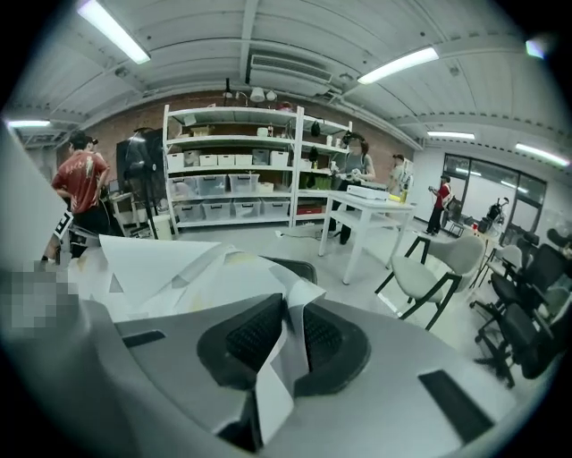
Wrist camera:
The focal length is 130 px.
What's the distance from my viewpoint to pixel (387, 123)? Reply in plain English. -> Measured from the camera, pixel (387, 123) is 2.33 m away.
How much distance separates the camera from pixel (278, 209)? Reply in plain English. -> The depth at pixel (278, 209) is 2.19 m.
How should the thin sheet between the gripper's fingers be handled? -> Gently, so it doesn't crease or tear
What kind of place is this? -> An indoor workshop or lab
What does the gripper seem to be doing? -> Gripping a thin, pale sheet
